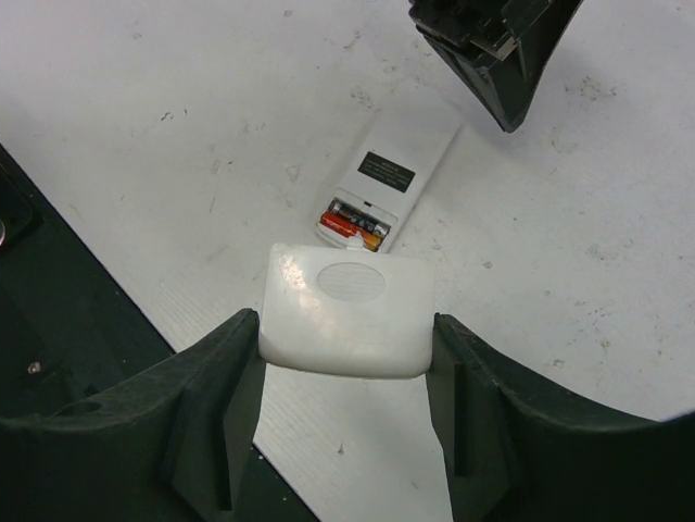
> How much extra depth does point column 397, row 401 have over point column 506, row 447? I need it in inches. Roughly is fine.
9 inches
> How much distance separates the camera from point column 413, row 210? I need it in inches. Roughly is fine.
13 inches
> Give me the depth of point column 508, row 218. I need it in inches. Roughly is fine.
13 inches
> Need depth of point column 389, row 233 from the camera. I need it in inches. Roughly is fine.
13 inches
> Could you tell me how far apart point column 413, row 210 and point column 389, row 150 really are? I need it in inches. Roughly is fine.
2 inches
